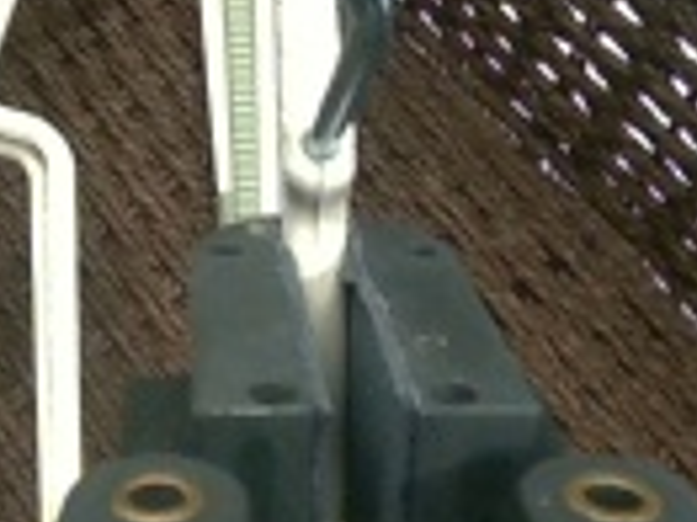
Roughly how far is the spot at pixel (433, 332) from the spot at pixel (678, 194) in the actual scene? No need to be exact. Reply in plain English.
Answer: That's roughly 8 inches.
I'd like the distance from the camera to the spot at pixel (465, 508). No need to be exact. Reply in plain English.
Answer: Somewhere near 3 inches.
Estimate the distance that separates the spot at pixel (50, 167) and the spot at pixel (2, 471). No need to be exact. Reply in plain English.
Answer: They're about 3 inches apart.
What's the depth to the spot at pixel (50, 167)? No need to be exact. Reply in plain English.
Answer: 10 inches or so.
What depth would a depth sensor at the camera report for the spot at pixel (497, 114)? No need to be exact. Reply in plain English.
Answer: It's about 12 inches away.
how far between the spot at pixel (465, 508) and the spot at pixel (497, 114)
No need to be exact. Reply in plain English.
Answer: Around 10 inches.
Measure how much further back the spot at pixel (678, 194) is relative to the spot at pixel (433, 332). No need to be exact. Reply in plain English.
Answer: Depth difference is 7 inches.
